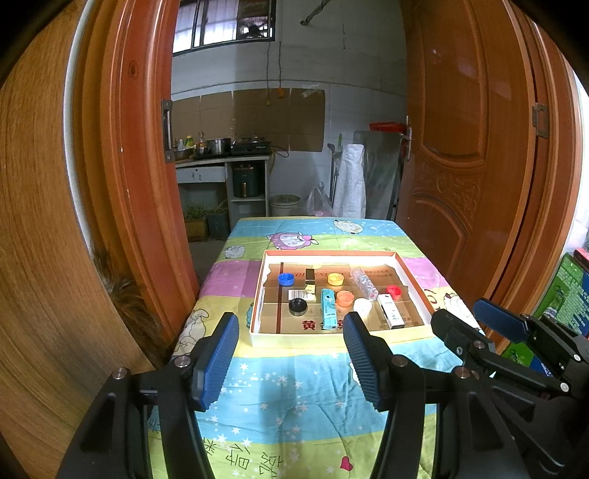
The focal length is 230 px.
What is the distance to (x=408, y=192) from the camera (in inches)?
42.79

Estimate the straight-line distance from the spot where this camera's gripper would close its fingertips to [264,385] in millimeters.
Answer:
179

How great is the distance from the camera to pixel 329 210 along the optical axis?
5.253 feet

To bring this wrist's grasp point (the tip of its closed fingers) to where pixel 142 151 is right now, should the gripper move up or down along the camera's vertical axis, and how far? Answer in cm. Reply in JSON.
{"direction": "up", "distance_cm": 16.7}

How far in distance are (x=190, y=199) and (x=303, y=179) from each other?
115.0 cm

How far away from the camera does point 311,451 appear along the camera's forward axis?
177mm

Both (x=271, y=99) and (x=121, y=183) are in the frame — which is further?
(x=271, y=99)

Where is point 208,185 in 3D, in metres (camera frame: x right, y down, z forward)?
(-0.799, -0.682, 1.980)

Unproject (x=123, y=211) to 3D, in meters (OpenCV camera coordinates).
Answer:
(-0.194, -0.053, 0.204)

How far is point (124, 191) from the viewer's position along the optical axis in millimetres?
199

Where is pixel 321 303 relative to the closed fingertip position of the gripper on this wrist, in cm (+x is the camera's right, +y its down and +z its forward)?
(5.0, 4.2, 24.0)

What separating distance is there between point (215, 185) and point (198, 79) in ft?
3.91

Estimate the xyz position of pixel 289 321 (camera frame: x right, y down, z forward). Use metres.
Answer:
(-0.004, 0.102, 0.348)

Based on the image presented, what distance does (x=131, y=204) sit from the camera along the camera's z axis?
0.692ft

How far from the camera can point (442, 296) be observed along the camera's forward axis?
0.39 metres

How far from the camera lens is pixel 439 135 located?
2.320 feet

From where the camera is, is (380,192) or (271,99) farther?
(271,99)

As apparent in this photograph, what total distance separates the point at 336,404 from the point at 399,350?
0.13m

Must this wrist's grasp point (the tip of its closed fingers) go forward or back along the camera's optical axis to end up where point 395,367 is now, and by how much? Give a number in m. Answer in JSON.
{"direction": "back", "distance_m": 0.060}

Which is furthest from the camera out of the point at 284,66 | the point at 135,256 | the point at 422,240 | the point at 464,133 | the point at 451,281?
the point at 284,66

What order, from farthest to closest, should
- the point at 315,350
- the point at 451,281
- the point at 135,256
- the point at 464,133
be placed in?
the point at 451,281 → the point at 464,133 → the point at 315,350 → the point at 135,256

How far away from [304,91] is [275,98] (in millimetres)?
287

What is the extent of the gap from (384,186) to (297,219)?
1123 mm

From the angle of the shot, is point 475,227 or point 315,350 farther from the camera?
point 475,227

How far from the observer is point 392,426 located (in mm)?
46

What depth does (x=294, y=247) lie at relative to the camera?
562mm

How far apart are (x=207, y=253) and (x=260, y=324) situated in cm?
159.9
